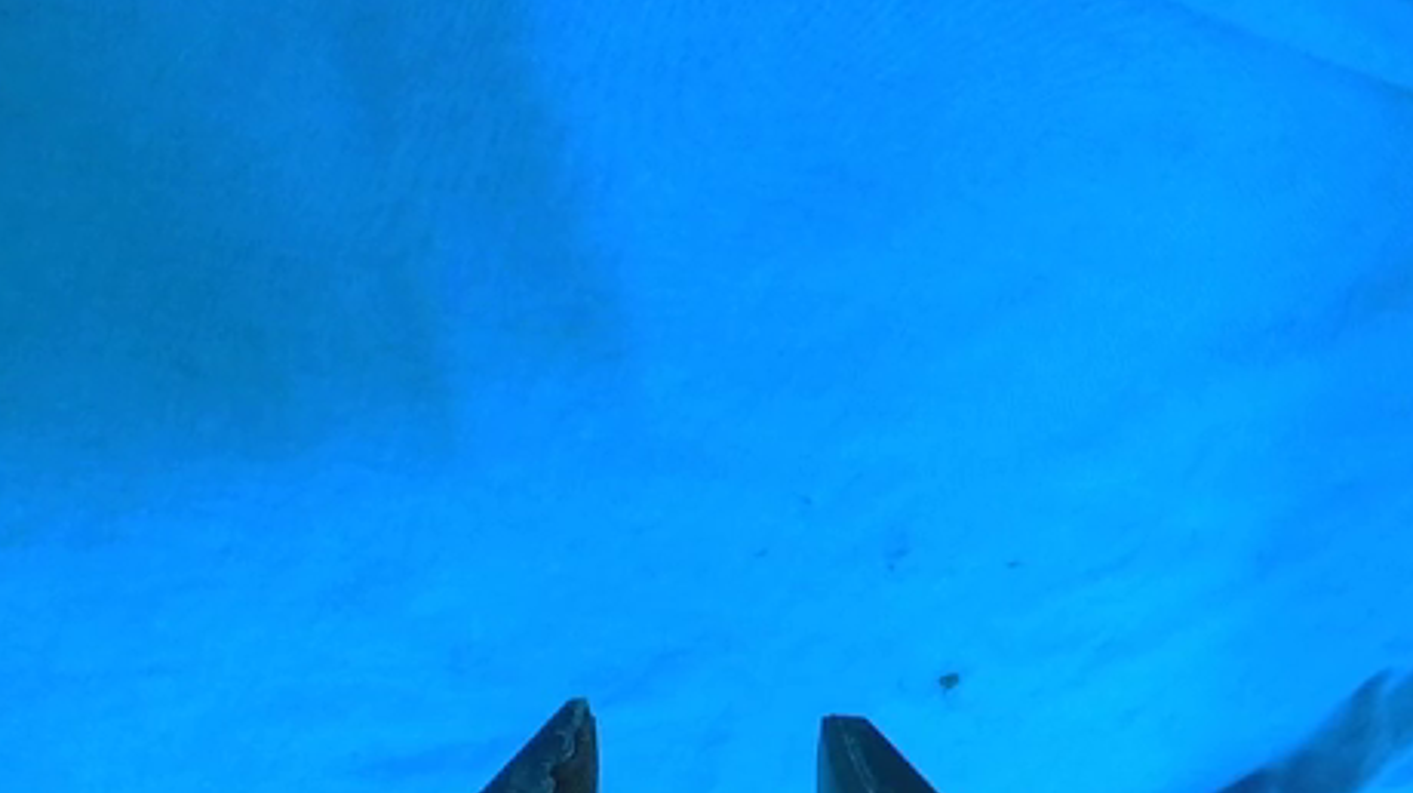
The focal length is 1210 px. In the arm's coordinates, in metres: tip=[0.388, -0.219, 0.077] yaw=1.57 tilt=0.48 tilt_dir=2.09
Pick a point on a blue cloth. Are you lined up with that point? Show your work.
Blue cloth: at (1082, 305)
Spot straight below the gripper: (558, 473)
Offset right in the image ≈ 0.099 m
Offset up in the image ≈ 0.011 m
Image right, in the arm's axes = (cos(yaw), sin(yaw)) = (cos(1.57), sin(1.57)) = (0.001, 1.000)
Image up, in the arm's axes = (-sin(yaw), cos(yaw)) = (-1.000, 0.001)
Move = offset right * image right + offset up * image up = 0.099 * (0.001, 1.000) + 0.011 * (-1.000, 0.001) = (-0.011, 0.099) m
New position = tip + move = (0.388, -0.219) + (-0.011, 0.099) = (0.377, -0.120) m
Length of the move = sqrt((-0.011)^2 + 0.099^2) = 0.100 m
Lined up (within 0.02 m)? 0.100 >= 0.02, so no
